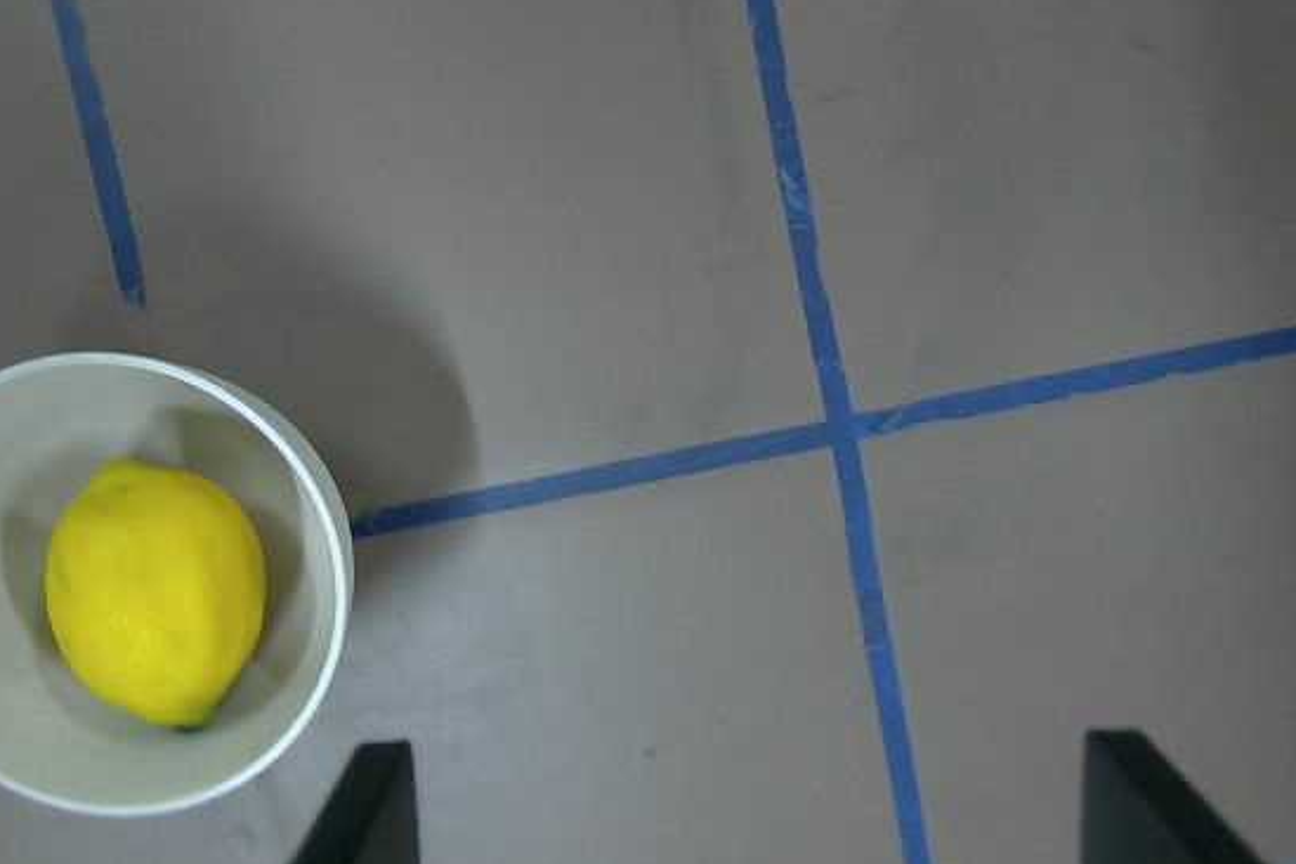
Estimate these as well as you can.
- will need to grip the lemon, how wide is it
A. 0.047 m
B. 0.017 m
C. 0.076 m
D. 0.028 m
- C. 0.076 m
